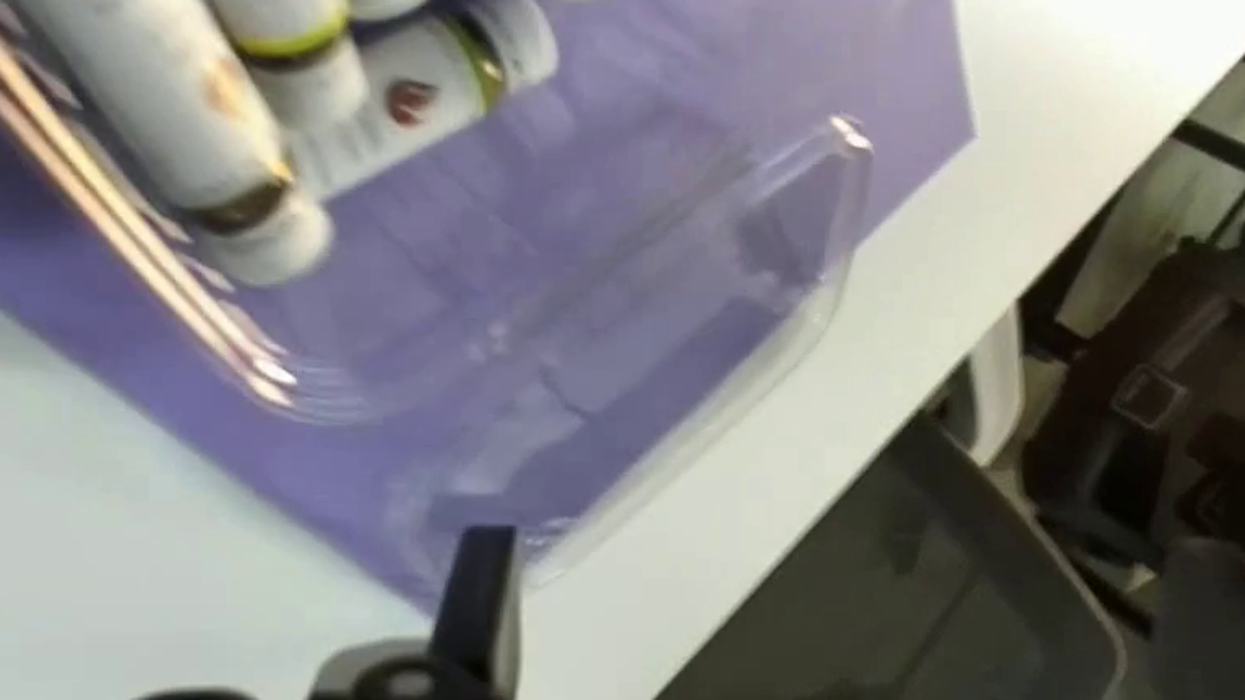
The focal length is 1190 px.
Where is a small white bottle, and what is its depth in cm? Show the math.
Location: (476, 51)
Endpoints: (390, 35), (444, 138)
Span in pixels = √((444 − 390)² + (138 − 35)²) = 116 px
Real span ≈ 2.4 cm
Distance from the camera = focal length × real span / span in pixels = 1190 × 2.4 / 116 = 24.6 cm
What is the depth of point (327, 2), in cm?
22.3
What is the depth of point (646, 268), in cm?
36.4
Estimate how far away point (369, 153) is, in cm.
25.3
